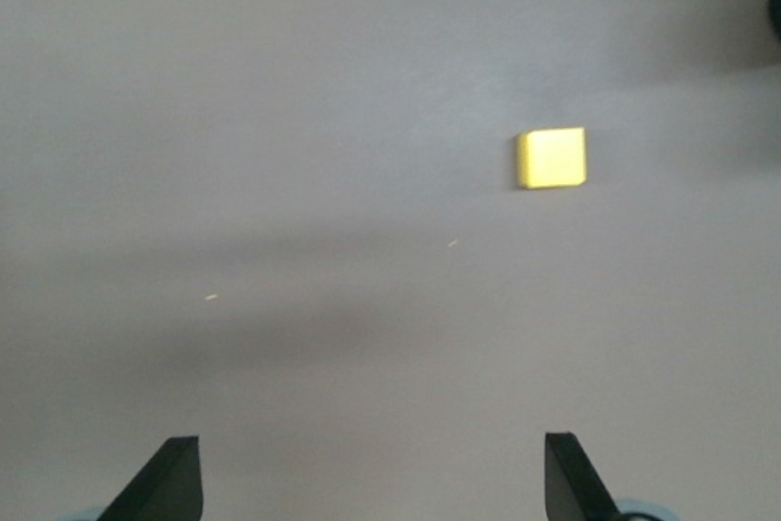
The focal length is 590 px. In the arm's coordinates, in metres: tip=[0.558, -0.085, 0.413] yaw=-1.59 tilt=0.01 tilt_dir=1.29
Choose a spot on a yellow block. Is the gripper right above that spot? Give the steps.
Yellow block: pixel (550, 153)
Spot straight below the gripper: (402, 244)
Gap right in the picture ≈ 0.134 m
Gap up in the picture ≈ 0.087 m
Picture right, in the arm's axes = (cos(yaw), sin(yaw)) = (cos(-1.59), sin(-1.59)) = (-0.019, -1.000)
Picture up, in the arm's axes = (-sin(yaw), cos(yaw)) = (1.000, -0.019)
Move = gap right * picture right + gap up * picture up = 0.134 * (-0.019, -1.000) + 0.087 * (1.000, -0.019) = (0.084, -0.136) m
Target = tip + move = (0.558, -0.085) + (0.084, -0.136) = (0.642, -0.221) m
Length of the move = sqrt(0.084^2 + (-0.136)^2) = 0.160 m
Lined up (within 0.02 m)? 0.160 >= 0.02, so no
